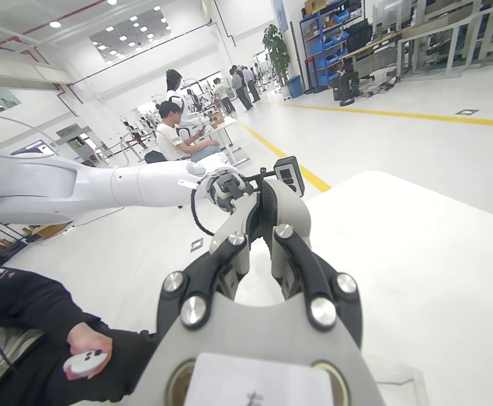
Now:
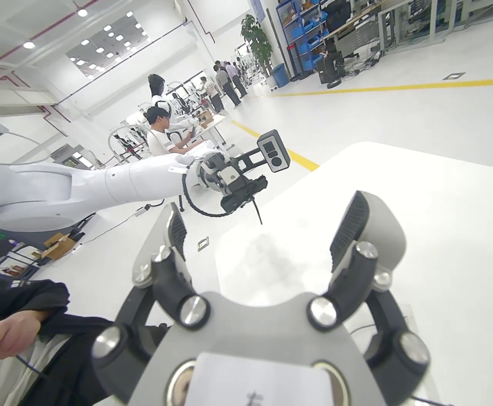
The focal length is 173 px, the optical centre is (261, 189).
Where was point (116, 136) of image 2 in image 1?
[125, 123]
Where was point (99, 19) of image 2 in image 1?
[126, 9]
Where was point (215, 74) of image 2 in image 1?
[231, 77]
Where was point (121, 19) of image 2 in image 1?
[148, 12]
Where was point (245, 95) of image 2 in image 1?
[257, 100]
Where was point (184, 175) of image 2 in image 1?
[193, 190]
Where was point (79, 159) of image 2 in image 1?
[85, 140]
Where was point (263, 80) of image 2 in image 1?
[277, 88]
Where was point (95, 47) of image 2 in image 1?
[118, 35]
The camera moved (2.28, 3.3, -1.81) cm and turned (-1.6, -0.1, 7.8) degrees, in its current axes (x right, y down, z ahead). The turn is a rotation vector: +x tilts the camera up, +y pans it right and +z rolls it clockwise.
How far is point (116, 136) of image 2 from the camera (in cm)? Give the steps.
In image 1: (125, 123)
Lens distortion: small
Corrected for the turn = (125, 123) rotated by (1.6, 0.1, -7.8) degrees = (116, 137)
Parallax in y = 137 - 136 = 1 px, too small to triangulate
Estimated depth ≈ 513.9 cm
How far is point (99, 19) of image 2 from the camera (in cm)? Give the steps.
In image 1: (126, 9)
Lens distortion: small
Corrected for the turn = (126, 9) rotated by (1.6, 0.1, -7.8) degrees = (99, 20)
Parallax in y = 20 - 19 = 1 px, too small to triangulate
Estimated depth ≈ 446.5 cm
